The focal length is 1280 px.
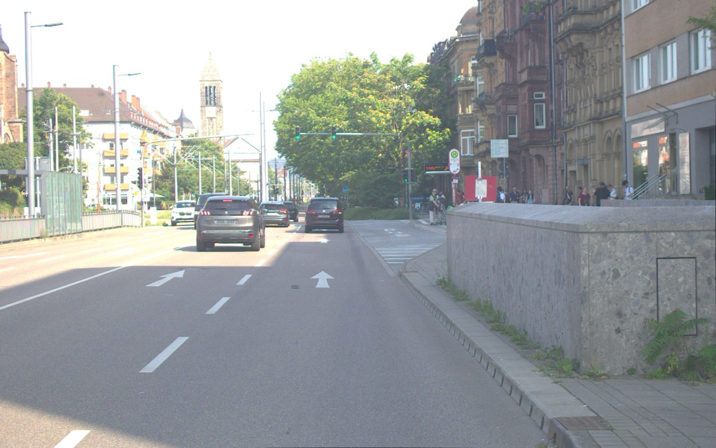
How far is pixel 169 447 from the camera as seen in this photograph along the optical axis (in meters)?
8.01

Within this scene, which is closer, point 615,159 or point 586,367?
point 586,367

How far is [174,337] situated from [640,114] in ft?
143

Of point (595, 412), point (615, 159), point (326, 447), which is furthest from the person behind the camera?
point (615, 159)

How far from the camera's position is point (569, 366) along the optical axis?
1078cm

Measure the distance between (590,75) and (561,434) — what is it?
57739mm

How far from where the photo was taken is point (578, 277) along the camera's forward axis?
1064 centimetres

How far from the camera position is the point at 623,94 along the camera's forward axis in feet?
190

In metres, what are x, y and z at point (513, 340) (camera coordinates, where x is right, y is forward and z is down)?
(1.61, 13.07, 1.22)

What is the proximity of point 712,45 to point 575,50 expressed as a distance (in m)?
18.5

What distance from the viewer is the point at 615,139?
6004 cm

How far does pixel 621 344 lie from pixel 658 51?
4446cm

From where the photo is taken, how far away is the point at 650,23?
175 feet

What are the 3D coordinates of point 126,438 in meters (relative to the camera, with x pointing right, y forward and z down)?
(-1.49, 8.30, 1.41)

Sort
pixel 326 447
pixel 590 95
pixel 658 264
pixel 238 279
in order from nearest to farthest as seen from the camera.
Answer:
pixel 326 447 < pixel 658 264 < pixel 238 279 < pixel 590 95

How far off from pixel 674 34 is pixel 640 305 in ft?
135

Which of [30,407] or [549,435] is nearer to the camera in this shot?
[549,435]

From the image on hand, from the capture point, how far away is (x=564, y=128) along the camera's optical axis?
2855 inches

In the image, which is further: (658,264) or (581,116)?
(581,116)

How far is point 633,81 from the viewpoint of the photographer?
56.5m

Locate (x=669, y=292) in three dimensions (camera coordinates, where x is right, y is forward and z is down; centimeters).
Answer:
(247, 1007, 57)

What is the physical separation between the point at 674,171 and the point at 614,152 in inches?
379

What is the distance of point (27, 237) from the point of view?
1821 inches
